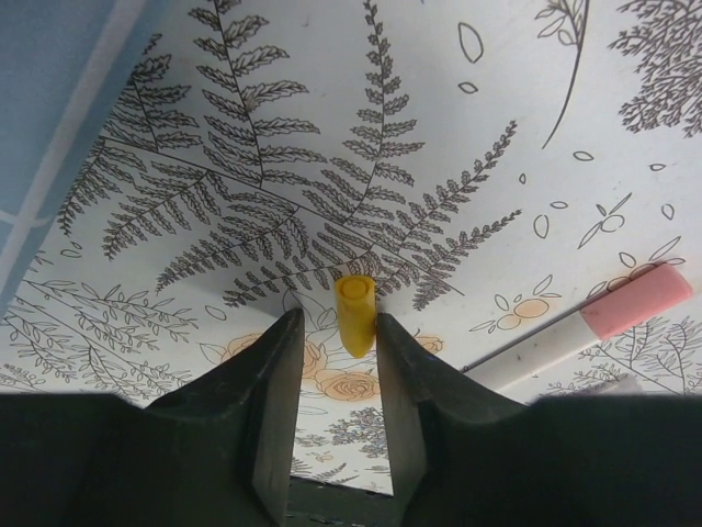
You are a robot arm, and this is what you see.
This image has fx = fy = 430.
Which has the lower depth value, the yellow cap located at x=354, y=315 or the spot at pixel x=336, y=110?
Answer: the spot at pixel x=336, y=110
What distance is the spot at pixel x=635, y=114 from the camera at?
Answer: 9.8 centimeters
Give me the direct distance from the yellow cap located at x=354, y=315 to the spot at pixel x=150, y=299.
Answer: 6.6 centimeters
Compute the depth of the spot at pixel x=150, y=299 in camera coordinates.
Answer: 13.8 centimeters
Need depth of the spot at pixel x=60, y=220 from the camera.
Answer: 11.2 centimeters
